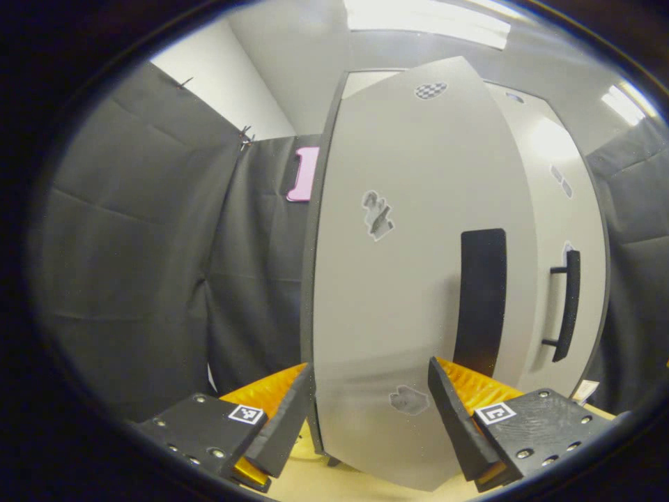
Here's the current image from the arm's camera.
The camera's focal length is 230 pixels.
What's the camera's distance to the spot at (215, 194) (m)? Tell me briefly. Looks like 0.977 m.
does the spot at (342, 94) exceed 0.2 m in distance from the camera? yes
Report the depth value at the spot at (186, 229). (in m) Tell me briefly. Close to 0.833 m.
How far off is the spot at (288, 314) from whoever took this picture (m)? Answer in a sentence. It's 0.905 m away.
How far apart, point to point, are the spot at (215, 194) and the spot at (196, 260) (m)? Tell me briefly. 0.378 m
